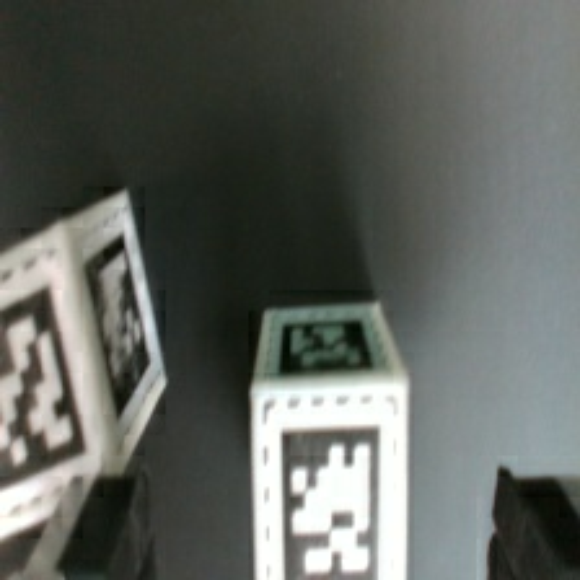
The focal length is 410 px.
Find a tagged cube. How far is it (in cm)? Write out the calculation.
Pixel: (330, 384)
Edges: (252, 441), (407, 441)
Span in pixels = 407 − 252 = 155 px
Actual span ≈ 3.1 cm
Depth = focal length × actual span / span in pixels = 410 × 3.1 / 155 = 8.2 cm
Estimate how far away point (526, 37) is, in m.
0.098
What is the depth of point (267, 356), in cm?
9.0
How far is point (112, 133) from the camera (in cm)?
10.2
